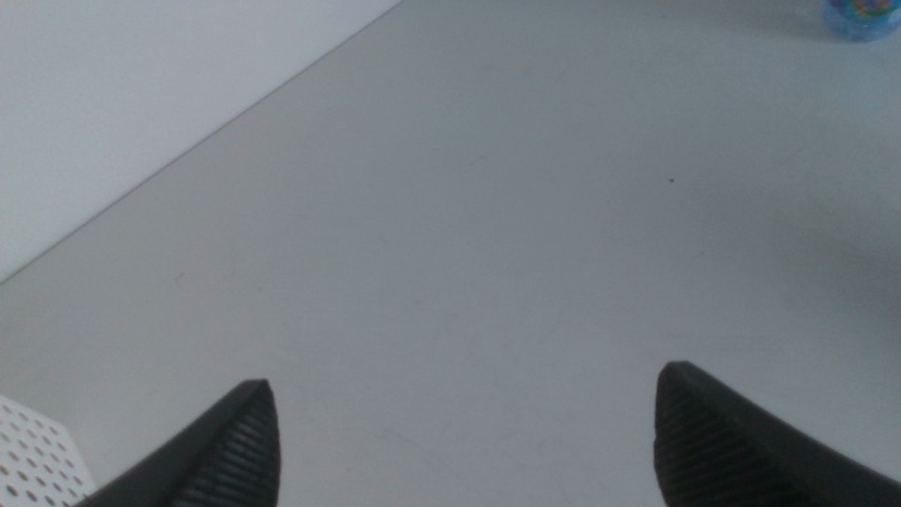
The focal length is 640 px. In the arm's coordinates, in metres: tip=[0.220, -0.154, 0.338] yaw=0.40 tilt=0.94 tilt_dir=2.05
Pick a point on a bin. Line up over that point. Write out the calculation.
Bin: pixel (34, 451)
Spot straight below the gripper: below the picture
Gap right in the picture ~ -0.323 m
Gap up in the picture ~ 0.088 m
Picture right, in the arm's axes = (cos(yaw), sin(yaw)) = (cos(0.40), sin(0.40)) = (0.921, 0.389)
Picture up, in the arm's axes = (-sin(yaw), cos(yaw)) = (-0.389, 0.921)
Move = gap right * picture right + gap up * picture up = -0.323 * (0.921, 0.389) + 0.088 * (-0.389, 0.921) = (-0.332, -0.045) m
Target = tip + move = (0.220, -0.154) + (-0.332, -0.045) = (-0.112, -0.199) m
Distance to move = sqrt((-0.332)**2 + (-0.045)**2) = 0.335 m
Lined up before moving (within 0.02 m)? 0.335 >= 0.02, so no
